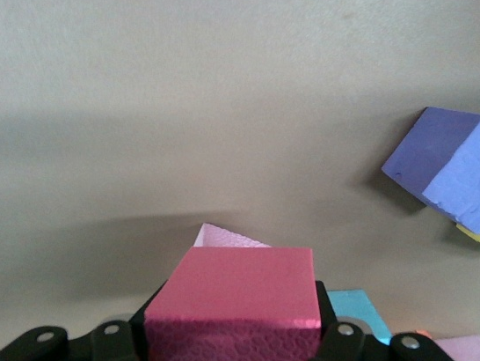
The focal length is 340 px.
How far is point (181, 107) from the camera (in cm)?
23.6
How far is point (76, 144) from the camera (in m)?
0.235
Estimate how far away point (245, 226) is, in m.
0.270
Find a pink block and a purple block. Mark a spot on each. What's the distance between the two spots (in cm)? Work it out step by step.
Pink block: at (233, 318), depth: about 11.2 cm
Purple block: at (456, 160), depth: about 20.8 cm
Difference across the image: about 14.0 cm
Depth difference = 20.8 - 11.2 = 9.6 cm
Total distance = sqrt(difference across the image^2 + depth difference^2) = sqrt(14.0^2 + 9.6^2) = 17.0 cm
